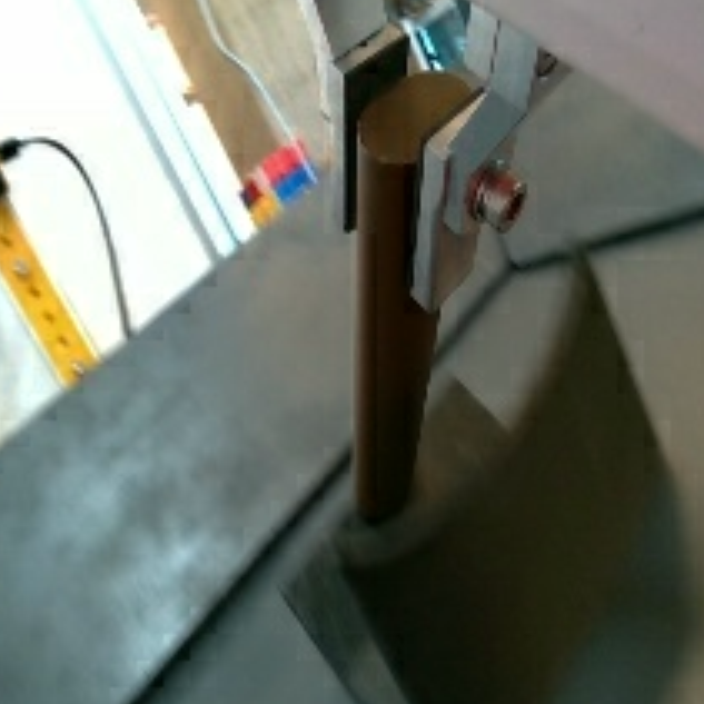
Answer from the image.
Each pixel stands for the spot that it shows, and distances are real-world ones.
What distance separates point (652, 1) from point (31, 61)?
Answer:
59.1 cm
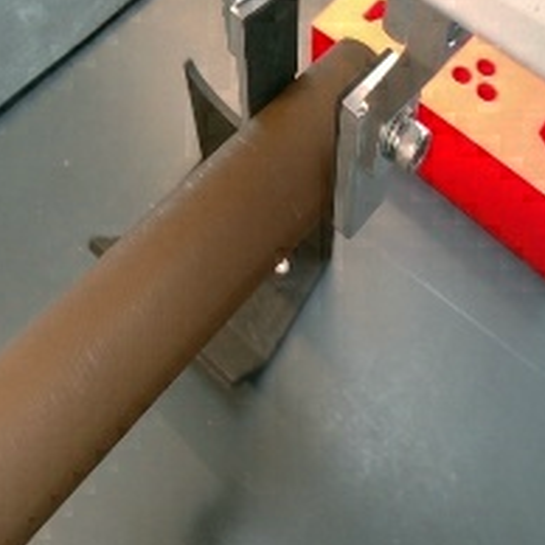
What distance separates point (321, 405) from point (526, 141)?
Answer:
18.7 cm
